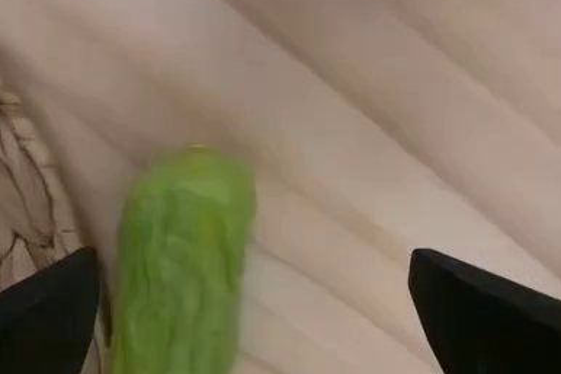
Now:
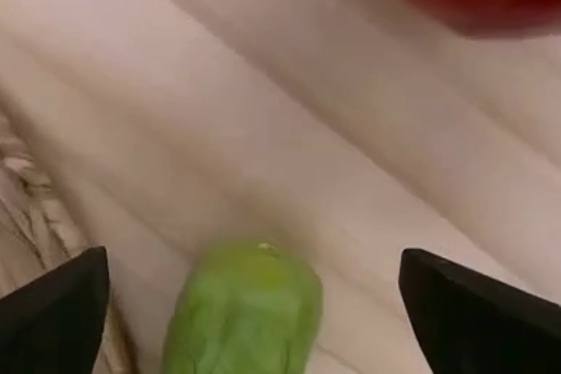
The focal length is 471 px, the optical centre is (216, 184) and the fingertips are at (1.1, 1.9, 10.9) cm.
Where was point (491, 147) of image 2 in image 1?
[427, 68]
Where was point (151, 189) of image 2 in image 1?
[117, 107]
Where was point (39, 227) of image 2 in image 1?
[11, 146]
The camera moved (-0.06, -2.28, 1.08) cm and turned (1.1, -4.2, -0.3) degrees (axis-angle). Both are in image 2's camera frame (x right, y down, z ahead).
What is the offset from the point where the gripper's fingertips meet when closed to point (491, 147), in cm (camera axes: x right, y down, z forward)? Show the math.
Same point in image 1: (427, 68)
Lens distortion: small
With the camera's turn undone = (427, 68) rotated by (-1.1, 4.2, 0.3) degrees = (469, 75)
Disparity in y = 75 − 147 = -72 px
Pixels from centre = 75 − 184 = -109 px
Depth = (focal length × move down − pixels from centre × move ahead) ÷ disparity = (471 × (-2.28) − (-109) × 1.08) ÷ (-72) = (-1073.88 − (-117.72)) ÷ (-72) = -956.16 ÷ (-72) = 13.3 cm
Right of the camera = (x − centre x) × depth ÷ focal length = (491 − 216) × 13.3 ÷ 471 = 7.8 cm
Down from the camera = (y − centre y) × depth ÷ focal length = (147 − 184) × 13.3 ÷ 471 = -1.0 cm
Offset = (right, down, depth) − fingertips = (7.8, -1.0, 13.3) − (1.1, 1.9, 10.9) = (6.7, -2.9, 2.4) cm
Is that point where the fingertips would close? no
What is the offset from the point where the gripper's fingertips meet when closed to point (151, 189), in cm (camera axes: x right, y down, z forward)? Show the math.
Same point in image 1: (117, 107)
Lens distortion: small
With the camera's turn undone = (117, 107) rotated by (-1.1, 4.2, 0.3) degrees = (153, 117)
Disparity in y = 117 − 189 = -72 px
Pixels from centre = 117 − 184 = -67 px
Depth = (focal length × move down − pixels from centre × move ahead) ÷ disparity = (471 × (-2.28) − (-67) × 1.08) ÷ (-72) = (-1073.88 − (-72.36)) ÷ (-72) = -1001.52 ÷ (-72) = 13.9 cm
Right of the camera = (x − centre x) × depth ÷ focal length = (151 − 216) × 13.9 ÷ 471 = -1.9 cm
Down from the camera = (y − centre y) × depth ÷ focal length = (189 − 184) × 13.9 ÷ 471 = 0.1 cm
Offset = (right, down, depth) − fingertips = (-1.9, 0.1, 13.9) − (1.1, 1.9, 10.9) = (-3.0, -1.8, 3.0) cm
Is that point where the fingertips would close? no
